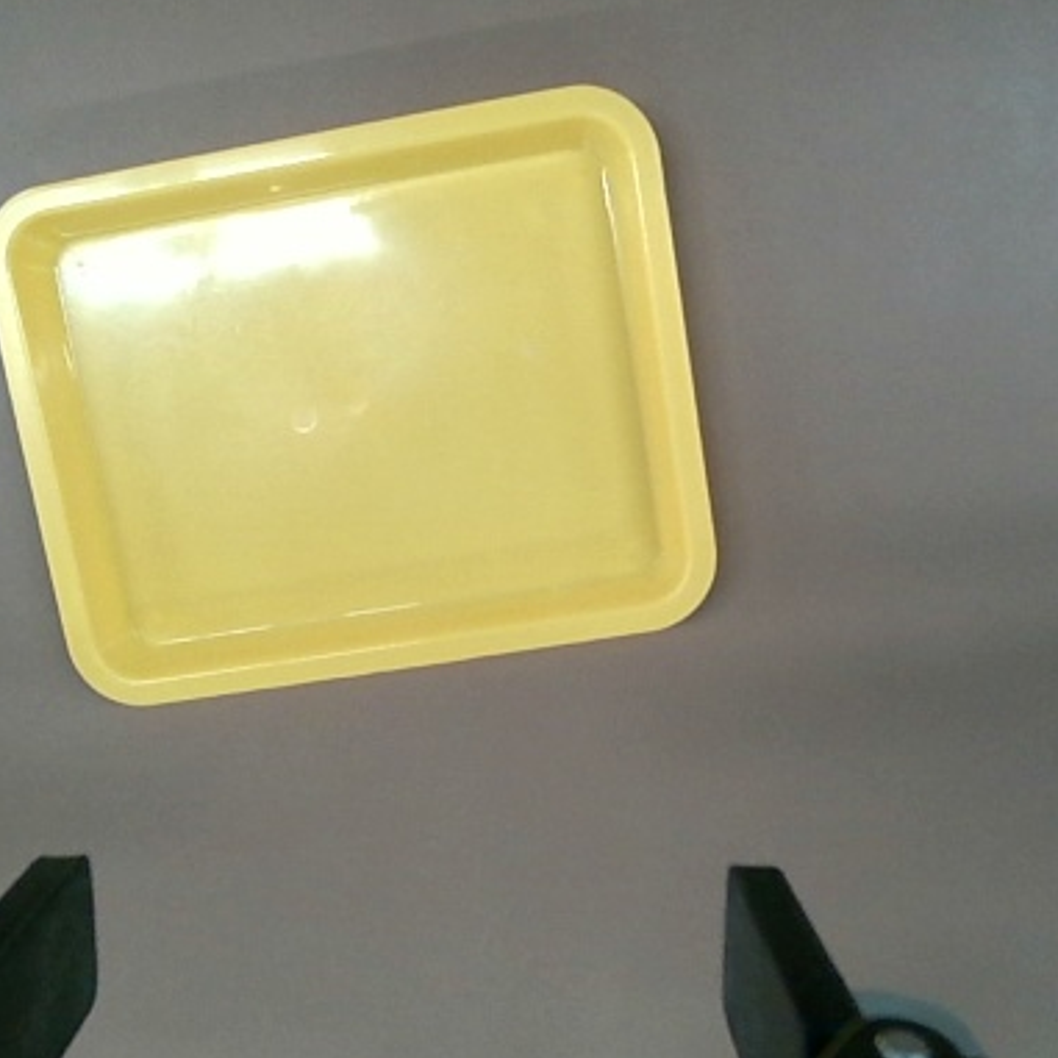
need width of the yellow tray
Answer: around 334 millimetres
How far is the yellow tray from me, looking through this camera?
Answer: around 554 millimetres
